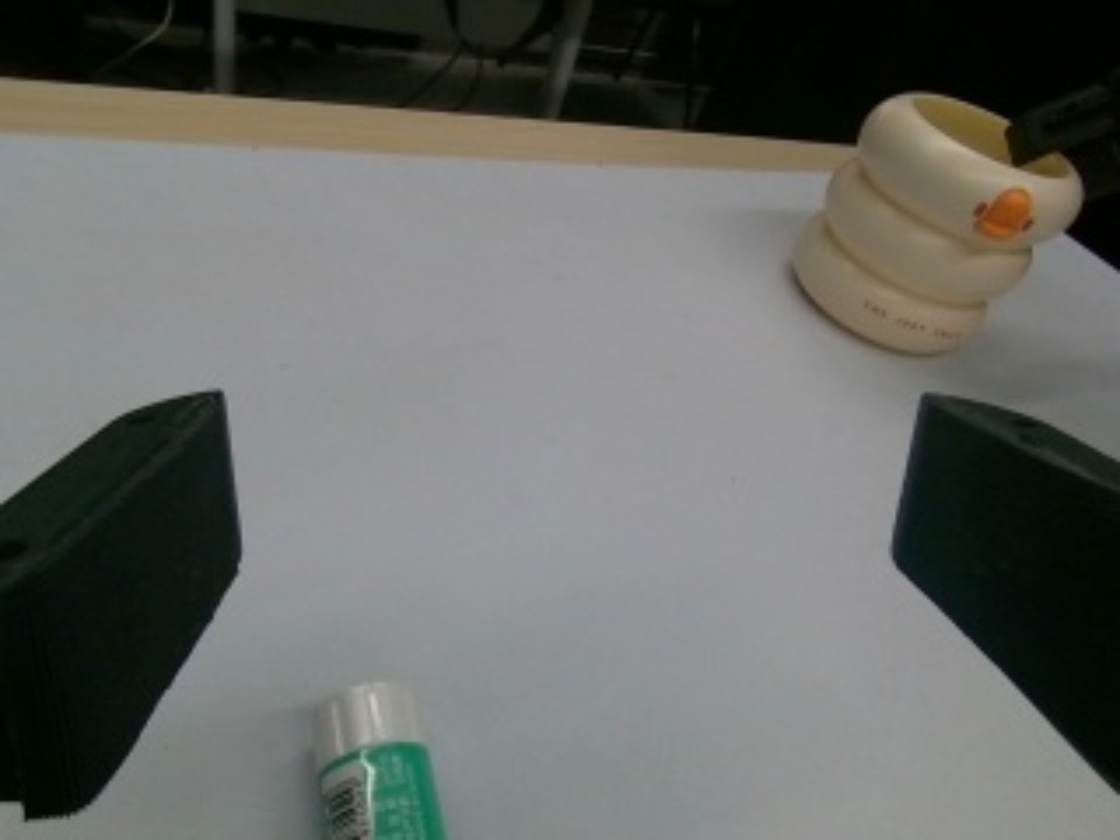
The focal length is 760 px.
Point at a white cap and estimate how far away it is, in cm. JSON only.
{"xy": [365, 719], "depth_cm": 16.6}
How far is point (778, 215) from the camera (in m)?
0.469
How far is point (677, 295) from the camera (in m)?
0.370
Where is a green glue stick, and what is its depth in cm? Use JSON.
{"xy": [376, 778], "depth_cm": 15.7}
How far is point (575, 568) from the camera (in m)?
0.239
